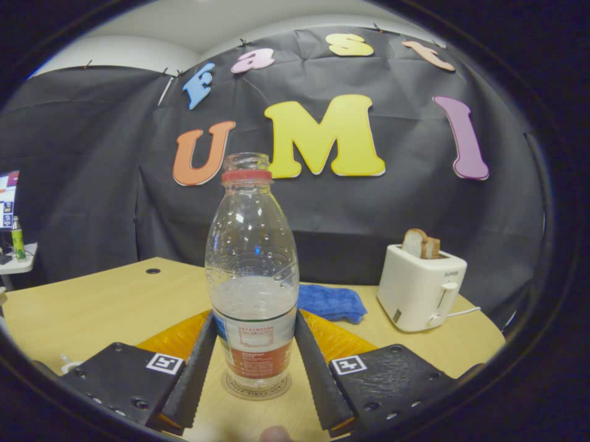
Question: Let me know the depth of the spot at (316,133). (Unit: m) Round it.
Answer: 0.53

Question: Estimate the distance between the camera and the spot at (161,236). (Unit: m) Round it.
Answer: 0.75

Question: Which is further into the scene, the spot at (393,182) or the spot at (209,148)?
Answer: spot at (209,148)

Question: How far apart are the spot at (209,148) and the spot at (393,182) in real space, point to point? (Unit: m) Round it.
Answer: 0.64

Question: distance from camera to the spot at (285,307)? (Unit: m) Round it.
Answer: 0.10

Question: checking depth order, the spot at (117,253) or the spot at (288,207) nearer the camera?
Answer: spot at (288,207)

